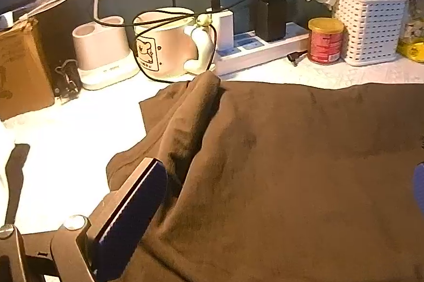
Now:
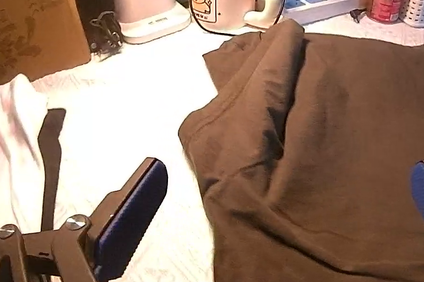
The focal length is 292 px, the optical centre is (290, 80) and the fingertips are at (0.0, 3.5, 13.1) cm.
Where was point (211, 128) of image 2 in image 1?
[128, 168]
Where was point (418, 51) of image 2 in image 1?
[340, 93]
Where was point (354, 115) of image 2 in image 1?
[257, 159]
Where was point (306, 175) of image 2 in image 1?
[196, 212]
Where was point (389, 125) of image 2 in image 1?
[294, 168]
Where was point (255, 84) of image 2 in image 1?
[168, 131]
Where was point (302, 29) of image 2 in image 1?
[218, 80]
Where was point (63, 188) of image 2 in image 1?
[22, 208]
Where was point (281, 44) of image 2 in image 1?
[196, 95]
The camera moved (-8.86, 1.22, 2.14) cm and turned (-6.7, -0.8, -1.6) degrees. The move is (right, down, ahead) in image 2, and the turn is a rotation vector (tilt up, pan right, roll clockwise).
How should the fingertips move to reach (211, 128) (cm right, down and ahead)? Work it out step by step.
Same point in image 1: (128, 168)
Lens distortion: too large to triangulate
Estimated depth: about 23.2 cm
Right of the camera: about -6.5 cm
Down from the camera: about 4.0 cm
From the fingertips = (right, down, depth) - fingertips = (-6.5, 4.0, 23.2) - (0.0, 3.5, 13.1) = (-6.5, 0.5, 10.1) cm
Between the fingers? no
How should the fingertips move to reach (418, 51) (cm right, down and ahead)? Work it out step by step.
Same point in image 1: (340, 93)
Lens distortion: too large to triangulate
Estimated depth: about 33.0 cm
Right of the camera: about 15.6 cm
Down from the camera: about -3.6 cm
From the fingertips = (right, down, depth) - fingertips = (15.6, -3.6, 33.0) - (0.0, 3.5, 13.1) = (15.6, -7.1, 19.9) cm
Between the fingers? no
